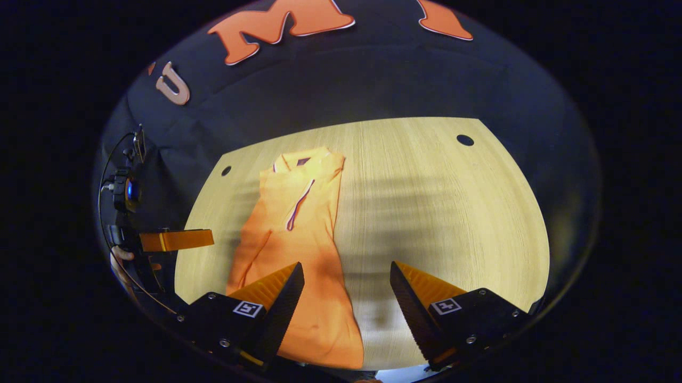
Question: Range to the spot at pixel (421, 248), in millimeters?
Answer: 243 millimeters

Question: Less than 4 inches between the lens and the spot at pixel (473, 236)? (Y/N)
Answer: N

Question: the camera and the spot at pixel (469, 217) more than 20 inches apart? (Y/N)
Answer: N

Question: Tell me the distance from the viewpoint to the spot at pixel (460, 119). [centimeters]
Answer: 43.1 centimeters

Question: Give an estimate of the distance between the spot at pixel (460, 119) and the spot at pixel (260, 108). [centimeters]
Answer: 67.8 centimeters

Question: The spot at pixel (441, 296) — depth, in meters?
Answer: 0.076 meters

